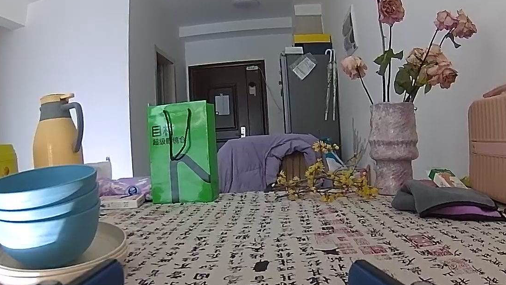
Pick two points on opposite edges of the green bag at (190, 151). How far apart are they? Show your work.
Physical size ≈ 18.7 cm
Edges: (149, 154), (216, 150)
Size in the image = √((216 − 149)² + (154 − 150)²) = 67 px
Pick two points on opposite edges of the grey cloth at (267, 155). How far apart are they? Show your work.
Physical size ≈ 23.7 cm
Edges: (266, 135), (269, 185)
Size in the image = √((269 − 266)² + (185 − 135)²) = 50 px
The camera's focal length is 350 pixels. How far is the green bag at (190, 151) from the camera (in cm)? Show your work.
Distance = focal length × physical size ÷ size in the image = 350 × 18.7 ÷ 67 = 97.7 cm
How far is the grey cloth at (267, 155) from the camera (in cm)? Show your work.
Distance = focal length × physical size ÷ size in the image = 350 × 23.7 ÷ 50 = 165.9 cm
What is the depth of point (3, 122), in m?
3.23
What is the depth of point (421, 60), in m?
0.77
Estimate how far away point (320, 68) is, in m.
3.31
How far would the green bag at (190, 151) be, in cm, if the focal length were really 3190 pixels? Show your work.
Distance = focal length × physical size ÷ size in the image = 3190 × 18.7 ÷ 67 = 890.3 cm
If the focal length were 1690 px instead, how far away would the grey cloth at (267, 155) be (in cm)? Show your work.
Distance = focal length × physical size ÷ size in the image = 1690 × 23.7 ÷ 50 = 801.1 cm
